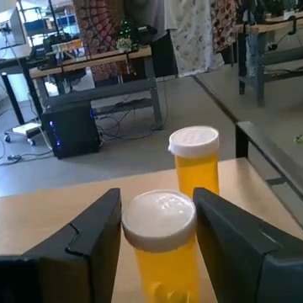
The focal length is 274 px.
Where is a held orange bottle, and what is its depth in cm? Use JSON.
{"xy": [157, 244], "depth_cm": 9.2}
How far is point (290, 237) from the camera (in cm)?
6.6
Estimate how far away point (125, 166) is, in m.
2.426
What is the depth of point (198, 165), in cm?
14.2
